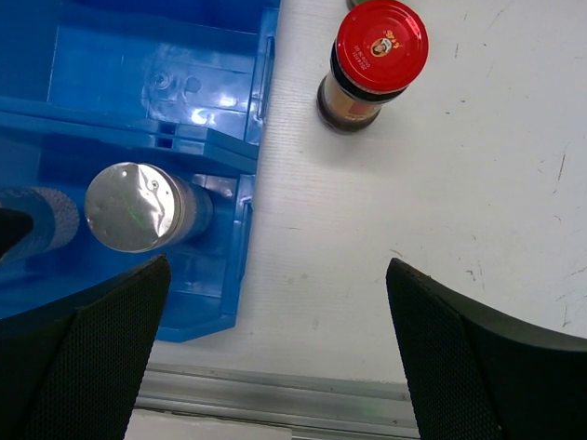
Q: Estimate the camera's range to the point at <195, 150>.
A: 27.0 centimetres.
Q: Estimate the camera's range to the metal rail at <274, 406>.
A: 39.0 centimetres.
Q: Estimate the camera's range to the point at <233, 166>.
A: 30.5 centimetres.
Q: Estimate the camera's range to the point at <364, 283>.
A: 39.2 centimetres.
